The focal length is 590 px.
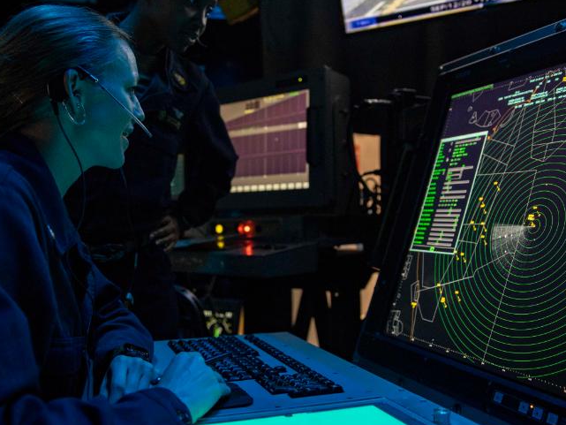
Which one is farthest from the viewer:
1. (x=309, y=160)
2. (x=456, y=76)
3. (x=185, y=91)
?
(x=309, y=160)

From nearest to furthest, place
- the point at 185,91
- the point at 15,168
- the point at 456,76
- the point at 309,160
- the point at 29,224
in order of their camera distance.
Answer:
the point at 29,224
the point at 15,168
the point at 456,76
the point at 185,91
the point at 309,160

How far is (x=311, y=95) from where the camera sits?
223cm

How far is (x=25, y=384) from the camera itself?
1.77 feet

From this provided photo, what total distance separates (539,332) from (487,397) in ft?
0.32

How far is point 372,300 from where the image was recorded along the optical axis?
1.03m

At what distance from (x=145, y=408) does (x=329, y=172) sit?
1654mm

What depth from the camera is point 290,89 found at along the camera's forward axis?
7.55 feet

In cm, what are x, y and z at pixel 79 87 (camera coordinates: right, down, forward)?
(-31, -19, 88)

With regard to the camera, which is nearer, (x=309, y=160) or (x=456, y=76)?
(x=456, y=76)

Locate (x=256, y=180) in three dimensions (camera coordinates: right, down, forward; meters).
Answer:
(-0.11, -0.13, 2.43)

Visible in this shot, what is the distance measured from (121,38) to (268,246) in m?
1.17

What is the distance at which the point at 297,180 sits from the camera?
90.3 inches

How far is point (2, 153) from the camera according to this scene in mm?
772

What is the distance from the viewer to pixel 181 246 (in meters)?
2.14

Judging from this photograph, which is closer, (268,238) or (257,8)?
(268,238)

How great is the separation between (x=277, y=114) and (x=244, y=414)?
1.79 meters

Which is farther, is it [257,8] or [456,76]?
[257,8]

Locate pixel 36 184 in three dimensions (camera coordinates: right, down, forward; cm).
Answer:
(-34, -4, 78)

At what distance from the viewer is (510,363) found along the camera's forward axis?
75 centimetres

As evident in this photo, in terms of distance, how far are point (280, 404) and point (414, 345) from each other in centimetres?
27

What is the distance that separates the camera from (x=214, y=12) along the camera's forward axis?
3899mm

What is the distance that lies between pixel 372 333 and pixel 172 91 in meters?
1.11
